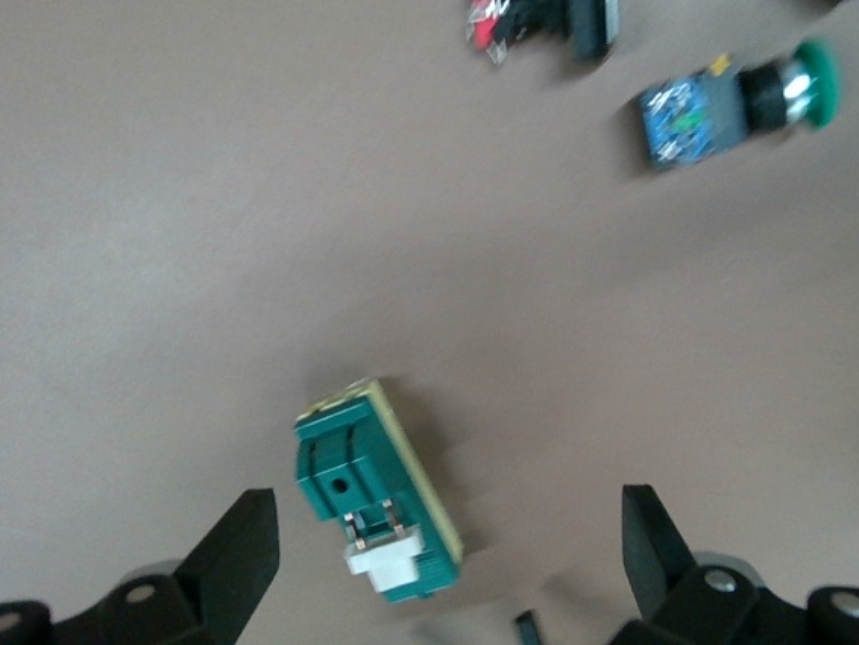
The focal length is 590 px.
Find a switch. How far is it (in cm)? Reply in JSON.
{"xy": [372, 493], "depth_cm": 28.9}
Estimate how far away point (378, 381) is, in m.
0.321
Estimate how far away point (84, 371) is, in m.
0.329
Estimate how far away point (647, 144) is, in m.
0.278
